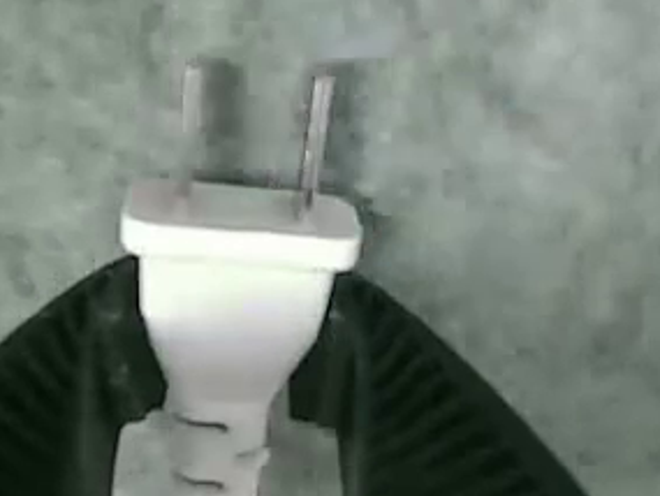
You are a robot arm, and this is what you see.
**What's the z-distance of the white two-prong plug seen at (237, 272) from the camera (cm)?**
11.0 centimeters

**How far are pixel (369, 68) and the white two-prong plug seen at (237, 272) from each other (cm)?**
2.5 centimeters

**Camera-wise, pixel (286, 460) or pixel (255, 314), which is closer?**
pixel (255, 314)

**What is the distance between the camera and pixel (568, 483) (cm)?**
9.4 centimeters

**Does the gap between the lens and pixel (640, 137) exceed 5 centimeters?**
yes

